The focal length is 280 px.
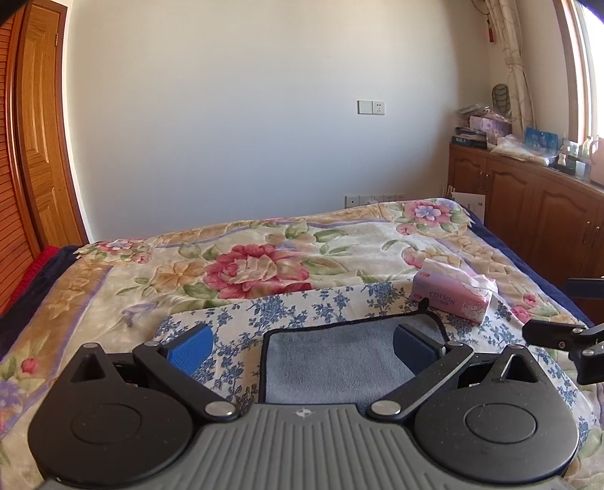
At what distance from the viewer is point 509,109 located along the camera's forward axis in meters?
1.305

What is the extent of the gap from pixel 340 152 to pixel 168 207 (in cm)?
110.8

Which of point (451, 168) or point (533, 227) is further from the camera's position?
point (451, 168)

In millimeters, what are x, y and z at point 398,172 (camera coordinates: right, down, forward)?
(610, -576, 1694)

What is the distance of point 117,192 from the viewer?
1.470 metres

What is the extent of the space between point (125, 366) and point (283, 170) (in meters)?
1.623

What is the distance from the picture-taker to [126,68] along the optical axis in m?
1.119

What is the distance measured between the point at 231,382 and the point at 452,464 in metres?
0.385

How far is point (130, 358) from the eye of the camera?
0.086 meters

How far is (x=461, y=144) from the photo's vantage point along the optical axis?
152.0cm

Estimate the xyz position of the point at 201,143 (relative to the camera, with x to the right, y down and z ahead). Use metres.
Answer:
(-0.601, -0.685, 1.446)

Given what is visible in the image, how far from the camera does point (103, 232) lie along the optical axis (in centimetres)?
156.4

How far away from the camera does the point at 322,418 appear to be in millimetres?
58

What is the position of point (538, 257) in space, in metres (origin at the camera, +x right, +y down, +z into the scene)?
(1.150, -0.018, 1.031)

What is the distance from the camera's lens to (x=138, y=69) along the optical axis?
1.144m

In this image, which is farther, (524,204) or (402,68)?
(402,68)

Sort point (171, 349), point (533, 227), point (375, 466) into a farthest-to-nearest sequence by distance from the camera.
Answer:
point (533, 227) → point (171, 349) → point (375, 466)

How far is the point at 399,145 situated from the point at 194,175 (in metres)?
1.281

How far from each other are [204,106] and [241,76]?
0.894ft

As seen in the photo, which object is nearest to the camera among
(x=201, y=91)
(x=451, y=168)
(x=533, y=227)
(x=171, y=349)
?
(x=171, y=349)

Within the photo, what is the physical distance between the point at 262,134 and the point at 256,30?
666 millimetres

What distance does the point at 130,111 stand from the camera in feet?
4.129

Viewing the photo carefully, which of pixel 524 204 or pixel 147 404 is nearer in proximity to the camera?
pixel 147 404
